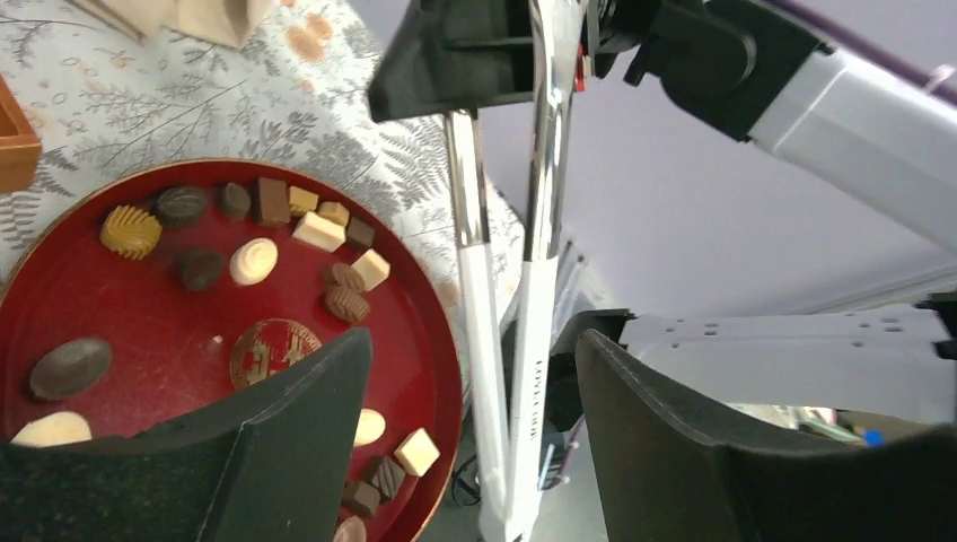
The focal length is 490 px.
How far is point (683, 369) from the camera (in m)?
0.352
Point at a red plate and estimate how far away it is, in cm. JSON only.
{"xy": [85, 293], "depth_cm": 27.2}
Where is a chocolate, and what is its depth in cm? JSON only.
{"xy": [384, 477], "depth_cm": 34.6}
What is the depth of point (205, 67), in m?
0.388
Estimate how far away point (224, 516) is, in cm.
6.6
